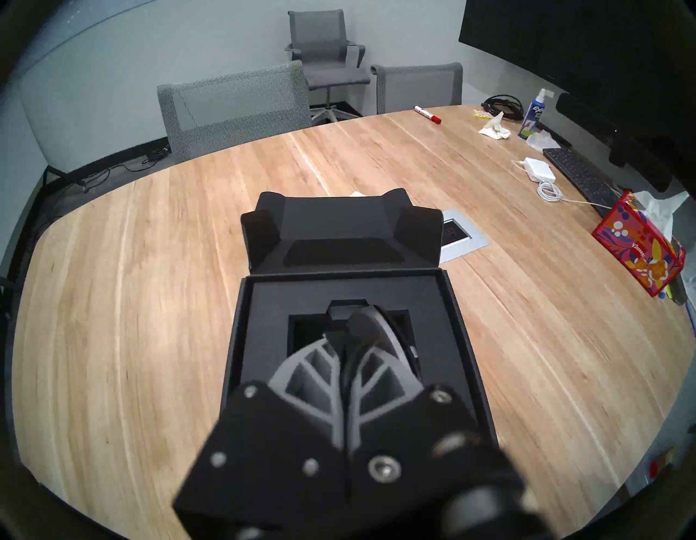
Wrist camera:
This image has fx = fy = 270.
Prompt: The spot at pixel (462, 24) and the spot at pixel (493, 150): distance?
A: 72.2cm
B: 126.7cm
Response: A

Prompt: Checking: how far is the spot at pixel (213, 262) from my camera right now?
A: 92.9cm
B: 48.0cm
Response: B

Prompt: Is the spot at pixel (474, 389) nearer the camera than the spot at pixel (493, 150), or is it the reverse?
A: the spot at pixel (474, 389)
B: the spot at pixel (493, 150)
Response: A

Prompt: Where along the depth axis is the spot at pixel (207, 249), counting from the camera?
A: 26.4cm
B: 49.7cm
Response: B

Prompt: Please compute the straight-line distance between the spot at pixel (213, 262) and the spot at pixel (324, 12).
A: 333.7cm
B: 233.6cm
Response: B

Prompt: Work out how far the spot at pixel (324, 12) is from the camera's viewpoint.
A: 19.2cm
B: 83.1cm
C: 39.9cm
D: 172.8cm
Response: D

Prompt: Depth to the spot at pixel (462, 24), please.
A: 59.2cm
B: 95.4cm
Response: B

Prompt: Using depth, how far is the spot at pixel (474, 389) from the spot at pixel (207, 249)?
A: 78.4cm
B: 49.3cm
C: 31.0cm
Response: B

